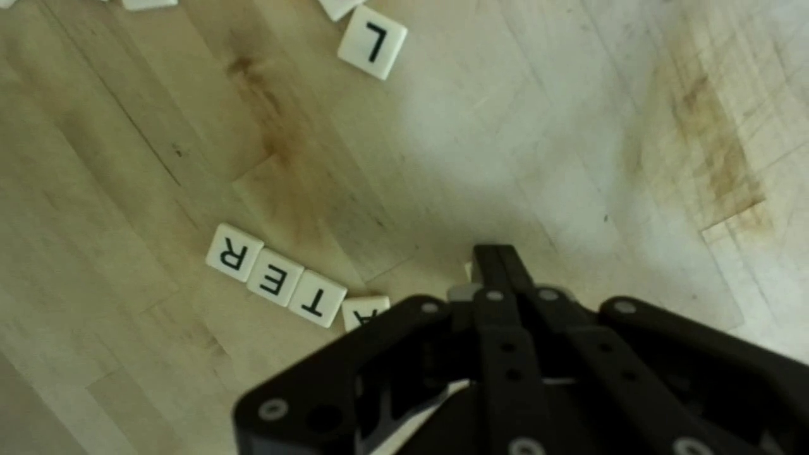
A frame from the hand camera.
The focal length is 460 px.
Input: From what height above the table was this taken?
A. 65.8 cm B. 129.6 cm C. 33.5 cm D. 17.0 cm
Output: D.
